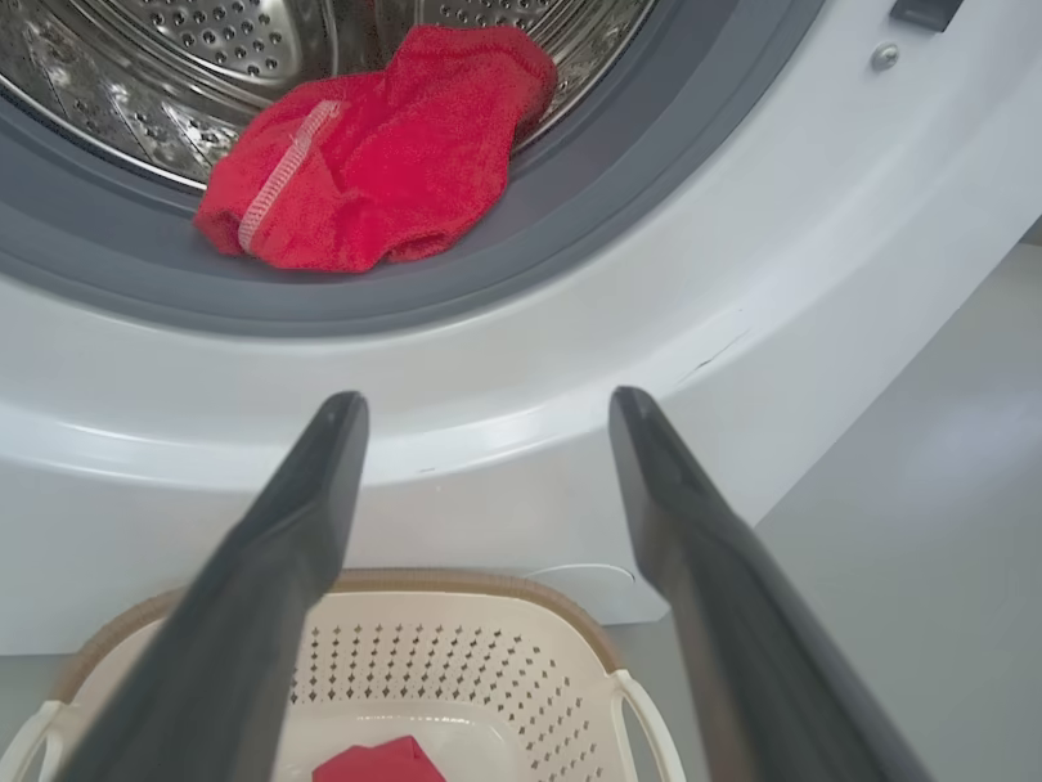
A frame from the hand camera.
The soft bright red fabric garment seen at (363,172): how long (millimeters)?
Around 161 millimeters
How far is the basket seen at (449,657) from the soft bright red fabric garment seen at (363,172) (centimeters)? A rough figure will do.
Around 32 centimeters
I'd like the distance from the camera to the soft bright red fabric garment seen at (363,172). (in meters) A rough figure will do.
Around 0.26 meters
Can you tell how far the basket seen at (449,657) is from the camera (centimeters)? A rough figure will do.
Around 41 centimeters
